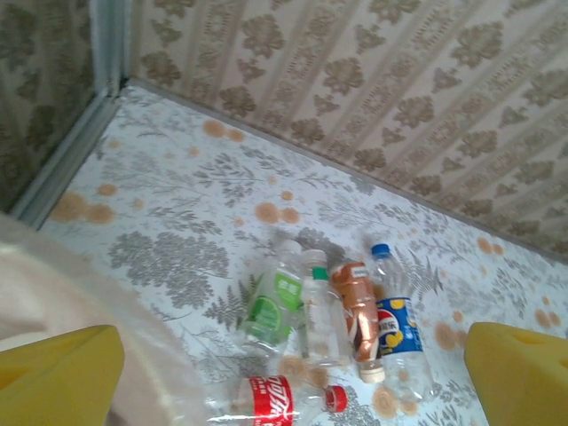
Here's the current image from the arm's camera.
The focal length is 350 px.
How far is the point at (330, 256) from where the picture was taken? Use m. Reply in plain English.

From the viewpoint of this photo, the point at (330, 256) is 0.572 m away.

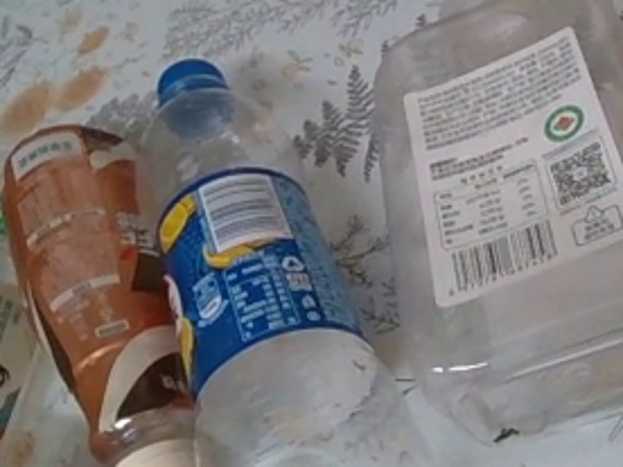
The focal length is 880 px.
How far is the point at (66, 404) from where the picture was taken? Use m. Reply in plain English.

From the viewpoint of this photo, the point at (66, 404) is 0.376 m away.

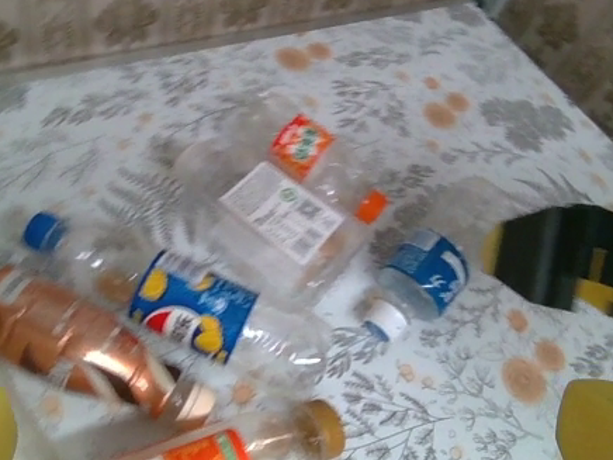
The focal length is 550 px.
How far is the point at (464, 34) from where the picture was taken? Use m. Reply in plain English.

From the viewpoint of this photo, the point at (464, 34) is 0.747 m away.

